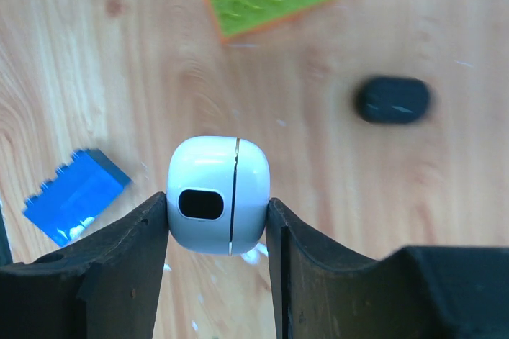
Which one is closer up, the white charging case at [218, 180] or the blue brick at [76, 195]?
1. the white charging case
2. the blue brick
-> 1.
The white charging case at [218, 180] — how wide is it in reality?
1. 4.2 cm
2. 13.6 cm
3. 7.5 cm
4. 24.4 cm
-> 1.
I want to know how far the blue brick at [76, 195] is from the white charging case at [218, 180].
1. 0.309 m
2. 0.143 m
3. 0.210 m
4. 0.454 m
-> 2.
